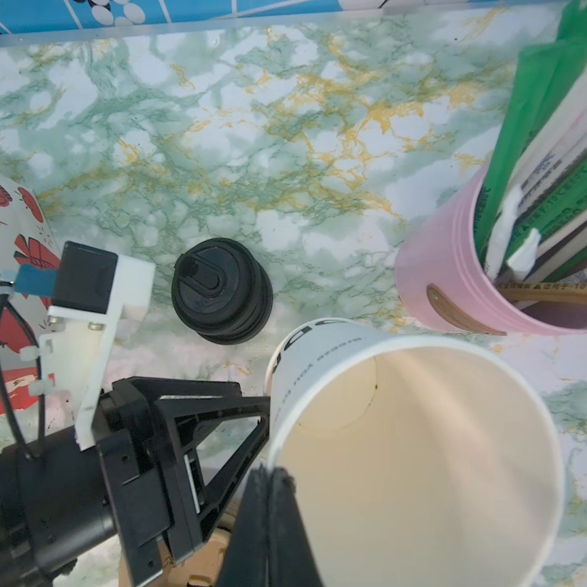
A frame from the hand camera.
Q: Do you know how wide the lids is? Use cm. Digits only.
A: 8.7
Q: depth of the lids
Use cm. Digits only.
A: 30.5
